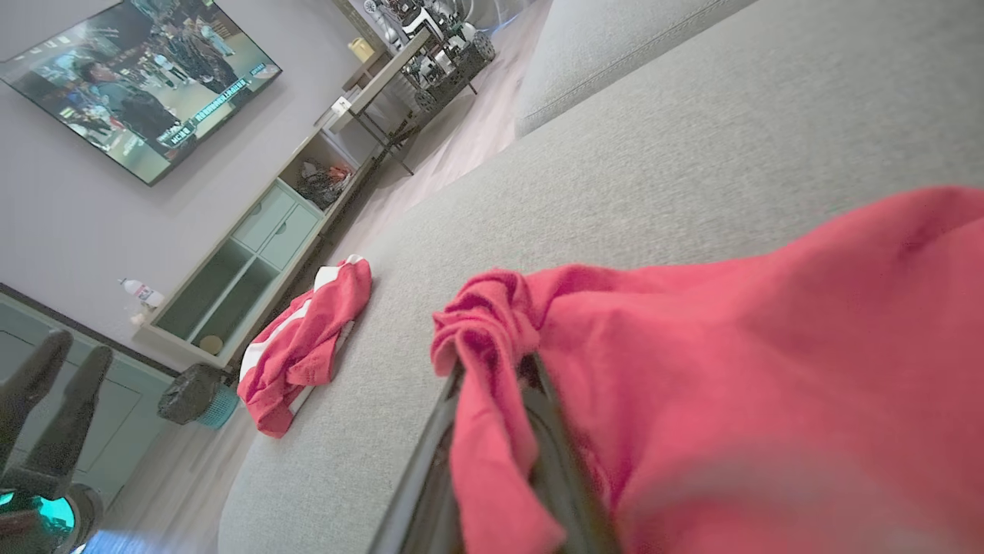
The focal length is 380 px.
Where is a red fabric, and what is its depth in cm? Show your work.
Location: (292, 368)
Opposite edges: (249, 410), (369, 268)
Span in pixels = sqrt((369 - 249)**2 + (410 - 268)**2) = 186 px
Actual span ~ 17.3 cm
Depth = focal length * actual span / span in pixels = 380 * 17.3 / 186 = 35.3 cm
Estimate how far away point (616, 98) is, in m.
0.306
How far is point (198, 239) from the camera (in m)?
2.032
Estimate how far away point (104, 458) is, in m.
1.927
